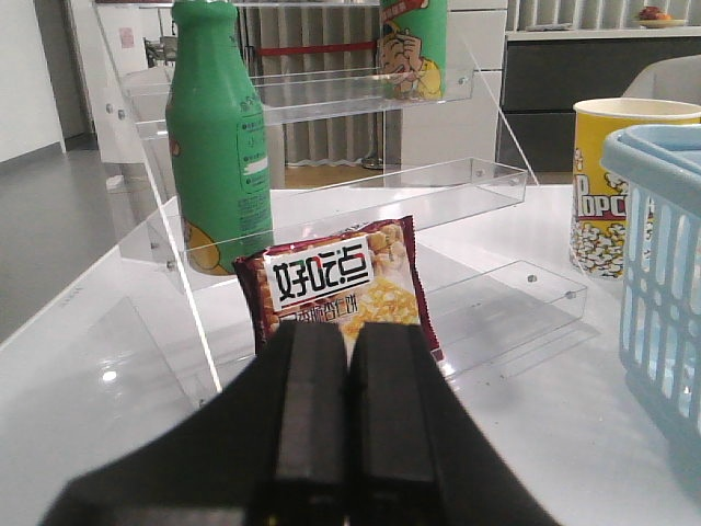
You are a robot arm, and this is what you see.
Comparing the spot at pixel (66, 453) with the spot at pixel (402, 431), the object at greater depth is the spot at pixel (66, 453).
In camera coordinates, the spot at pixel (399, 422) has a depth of 3.1 inches.
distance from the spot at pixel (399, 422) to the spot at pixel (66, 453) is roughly 14.7 inches
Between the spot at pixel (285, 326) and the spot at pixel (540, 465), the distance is 11.8 inches.
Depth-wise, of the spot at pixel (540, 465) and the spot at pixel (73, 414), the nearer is the spot at pixel (540, 465).
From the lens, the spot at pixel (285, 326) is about 4.4 inches away.
